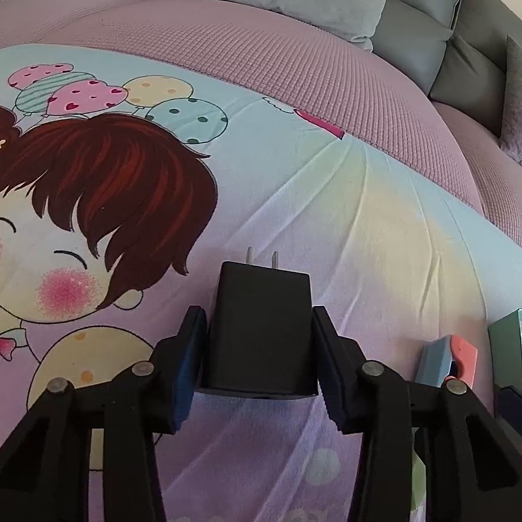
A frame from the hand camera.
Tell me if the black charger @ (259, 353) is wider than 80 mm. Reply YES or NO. NO.
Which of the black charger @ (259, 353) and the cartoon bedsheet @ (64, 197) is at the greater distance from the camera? The cartoon bedsheet.
